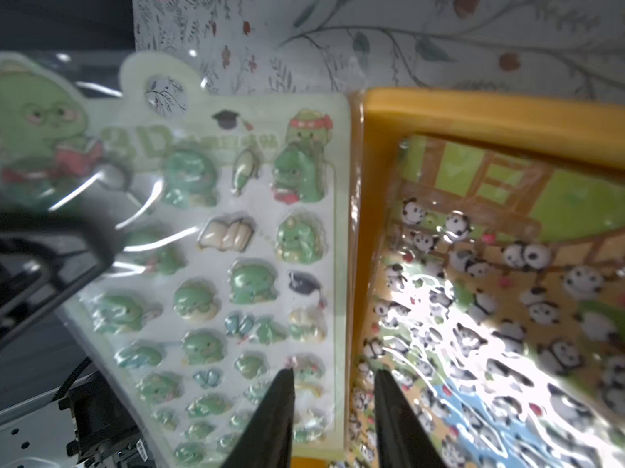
Query: Distance the end effector must still advance to come level with the green dinosaur sheet located at (x=230, y=263)?
Result: 0.7 inches.
Query: is it lined up with the green dinosaur sheet located at (x=230, y=263) within 1 inch or not
True or false?
Result: false
